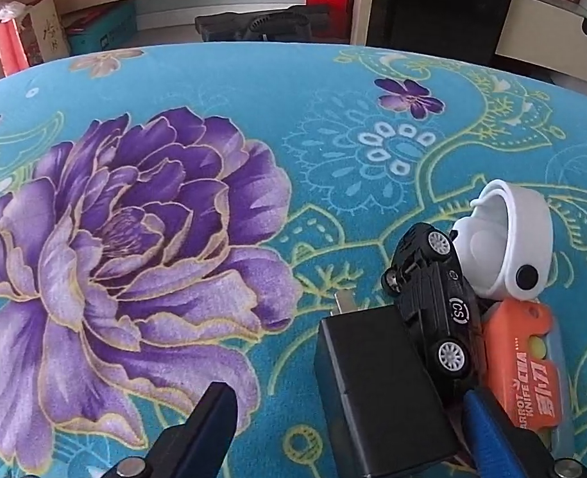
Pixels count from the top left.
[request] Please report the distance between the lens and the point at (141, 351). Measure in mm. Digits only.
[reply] 145
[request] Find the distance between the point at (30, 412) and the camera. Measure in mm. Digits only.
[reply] 126
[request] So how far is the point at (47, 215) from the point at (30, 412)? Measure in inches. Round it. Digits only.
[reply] 4
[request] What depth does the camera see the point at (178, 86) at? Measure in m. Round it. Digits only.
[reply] 0.26
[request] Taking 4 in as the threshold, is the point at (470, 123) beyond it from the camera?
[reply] yes
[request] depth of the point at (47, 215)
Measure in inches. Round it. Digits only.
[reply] 8
